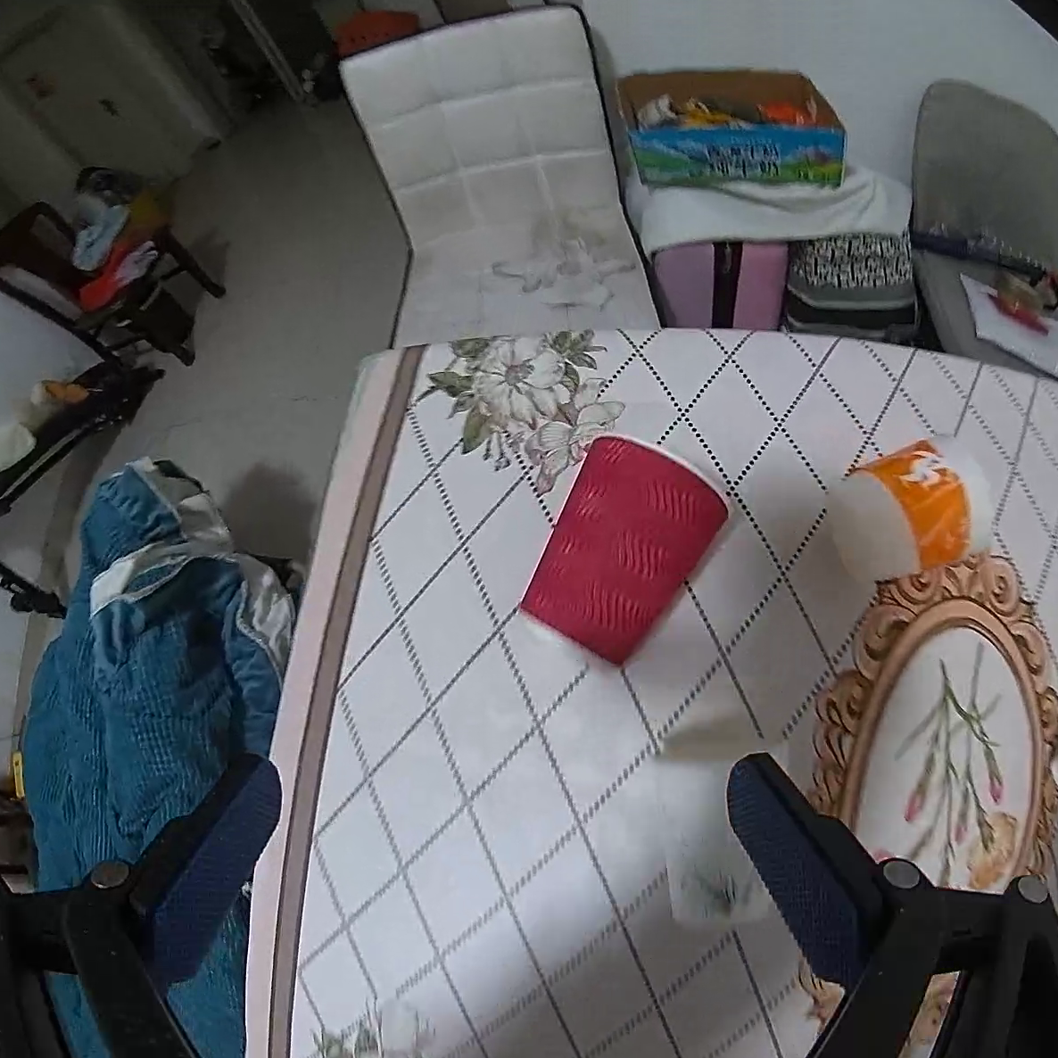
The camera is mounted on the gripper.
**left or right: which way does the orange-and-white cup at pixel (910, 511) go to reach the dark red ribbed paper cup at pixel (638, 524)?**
left

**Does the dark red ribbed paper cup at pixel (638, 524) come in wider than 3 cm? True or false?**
true

